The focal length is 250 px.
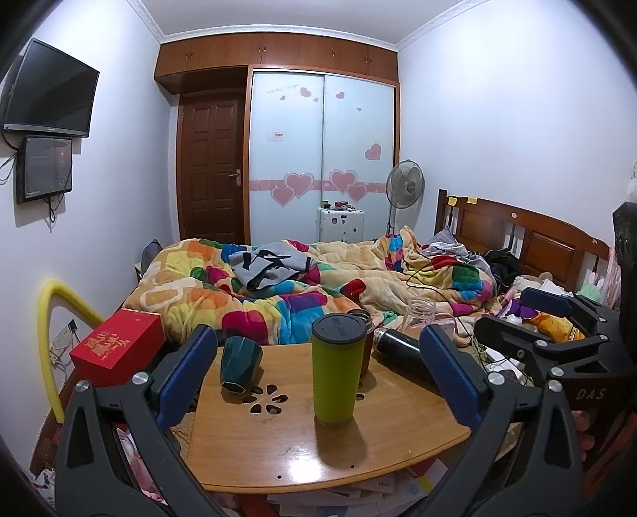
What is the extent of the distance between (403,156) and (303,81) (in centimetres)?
126.0

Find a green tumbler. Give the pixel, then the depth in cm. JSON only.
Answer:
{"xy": [335, 372], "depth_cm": 26.5}

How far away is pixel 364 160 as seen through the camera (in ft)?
7.549

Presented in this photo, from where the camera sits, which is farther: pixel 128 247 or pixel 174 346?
pixel 128 247

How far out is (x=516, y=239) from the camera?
1087 mm

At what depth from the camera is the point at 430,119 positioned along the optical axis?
173.0 centimetres

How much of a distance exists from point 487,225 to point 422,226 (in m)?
0.797

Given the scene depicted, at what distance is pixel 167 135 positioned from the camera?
2.169 metres

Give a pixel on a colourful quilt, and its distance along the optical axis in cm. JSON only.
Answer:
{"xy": [301, 286], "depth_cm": 88.4}

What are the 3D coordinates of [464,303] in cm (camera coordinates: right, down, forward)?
(58.9, 18.5, 85.2)

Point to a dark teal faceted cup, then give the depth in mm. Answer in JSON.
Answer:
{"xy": [239, 365], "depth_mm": 362}

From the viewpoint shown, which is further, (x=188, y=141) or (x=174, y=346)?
(x=188, y=141)

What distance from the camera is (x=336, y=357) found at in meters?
0.257

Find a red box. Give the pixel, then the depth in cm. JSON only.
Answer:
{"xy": [120, 345], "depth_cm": 39.6}

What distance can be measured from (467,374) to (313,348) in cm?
21.7

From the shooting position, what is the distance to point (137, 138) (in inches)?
59.34

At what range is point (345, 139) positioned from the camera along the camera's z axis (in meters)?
2.199

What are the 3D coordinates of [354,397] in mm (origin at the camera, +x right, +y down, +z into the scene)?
(50, 193, 296)

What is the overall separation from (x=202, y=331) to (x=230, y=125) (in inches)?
116.51

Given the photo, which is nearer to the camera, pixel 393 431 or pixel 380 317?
pixel 393 431

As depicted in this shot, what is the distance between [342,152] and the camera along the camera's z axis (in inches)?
88.14
